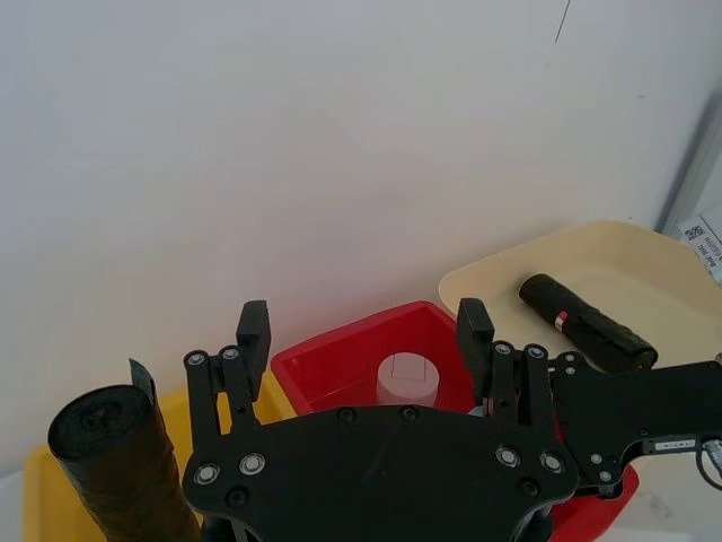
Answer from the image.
1. what is distance of the point at [700, 490] to the camera
I need it in centimeters. Number only.
39.3
2. Tell me how far it is between the point at [336, 171] and the point at [700, 490]. I need it in centimeters. Number only.
43.5
3. Between the point at [671, 125] and the point at [537, 216], how far is it? I need it in centimeters. Number only.
28.7
4. Estimate depth: the point at [537, 216]. I need it in centimeters. Number only.
61.7
5. whats closer to the camera the point at [336, 171] or the point at [674, 337]
point at [336, 171]
6. How much farther than the point at [90, 435] is the point at [540, 148] from the camera? I need it in centimeters. Number only.
33.3
7. Give the depth of the point at [671, 125] relative to the camera. I need it in centimeters. Number only.
68.2
8. Length of the straight line joining the point at [540, 148] and the point at [674, 337]? I need it in centimeters. Number only.
29.9
